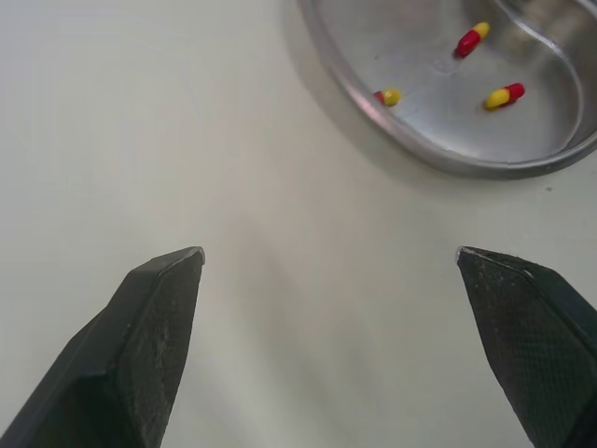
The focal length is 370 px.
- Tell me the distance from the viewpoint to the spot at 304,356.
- 16.0 centimeters.
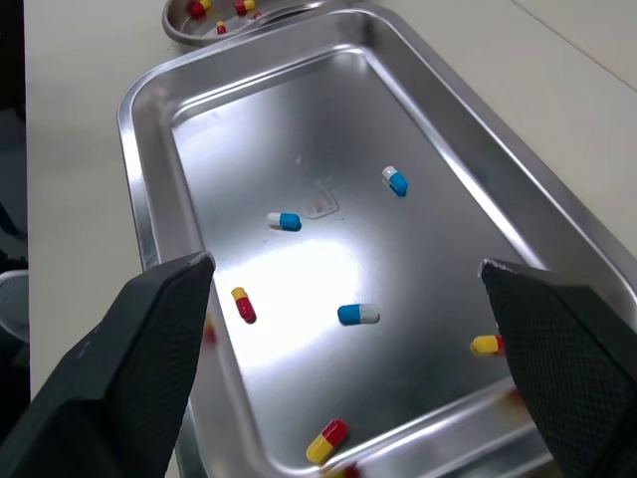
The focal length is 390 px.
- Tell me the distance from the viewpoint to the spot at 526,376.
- 8.2 centimeters.
